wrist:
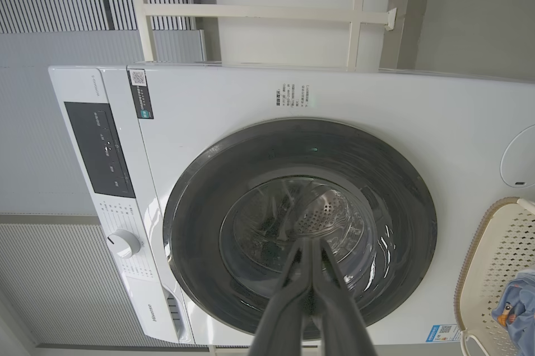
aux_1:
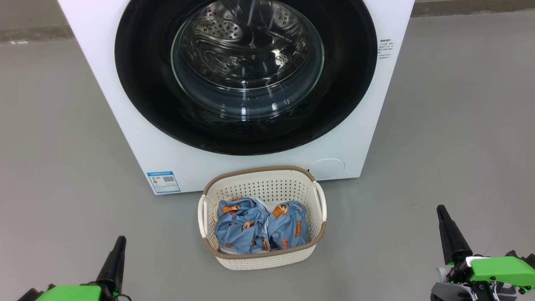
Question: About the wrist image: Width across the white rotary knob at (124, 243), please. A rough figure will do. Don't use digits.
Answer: five centimetres

